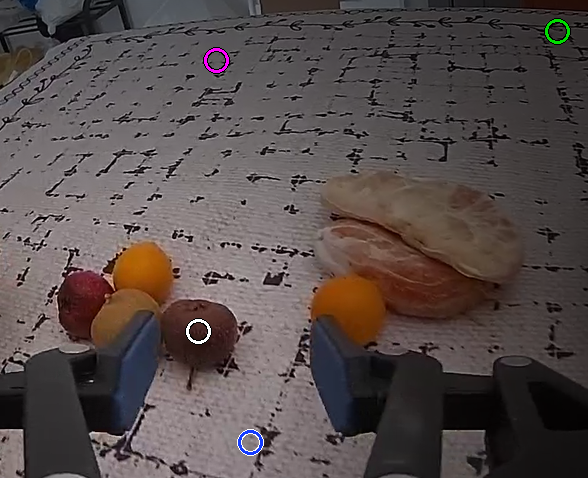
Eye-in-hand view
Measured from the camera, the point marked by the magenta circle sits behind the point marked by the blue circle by 0.23 m.
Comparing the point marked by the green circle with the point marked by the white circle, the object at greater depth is the point marked by the green circle.
